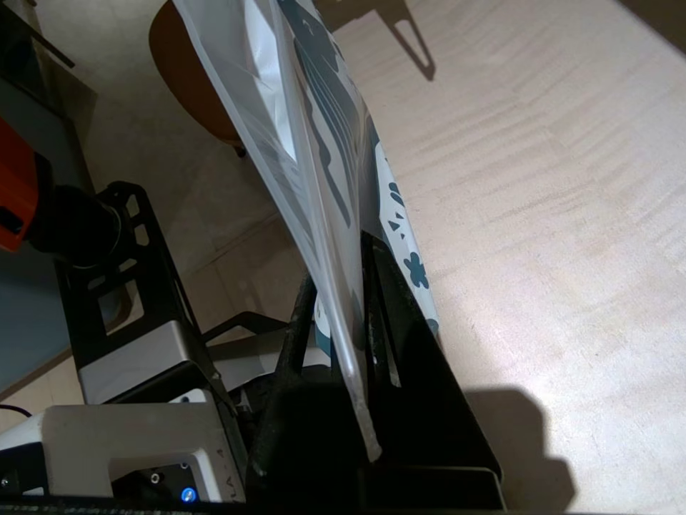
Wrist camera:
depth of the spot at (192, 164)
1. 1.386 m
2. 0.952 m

1.

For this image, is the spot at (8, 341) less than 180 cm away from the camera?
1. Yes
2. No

1.

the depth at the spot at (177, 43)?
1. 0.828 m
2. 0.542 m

1.

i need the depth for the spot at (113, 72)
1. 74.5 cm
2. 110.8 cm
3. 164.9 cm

3.

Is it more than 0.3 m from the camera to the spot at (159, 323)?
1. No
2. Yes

2.

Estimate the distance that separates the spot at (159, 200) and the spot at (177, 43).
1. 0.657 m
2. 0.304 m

1.

